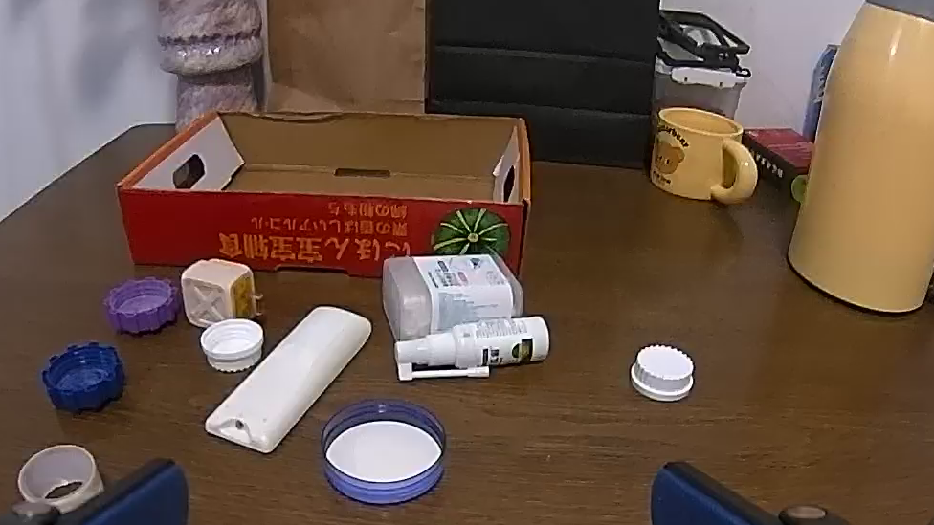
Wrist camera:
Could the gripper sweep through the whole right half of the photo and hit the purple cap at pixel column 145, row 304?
no

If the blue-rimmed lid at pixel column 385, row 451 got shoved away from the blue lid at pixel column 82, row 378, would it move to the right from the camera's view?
yes

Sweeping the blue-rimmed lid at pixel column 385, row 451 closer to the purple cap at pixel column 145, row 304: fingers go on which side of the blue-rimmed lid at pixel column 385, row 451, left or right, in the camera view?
right

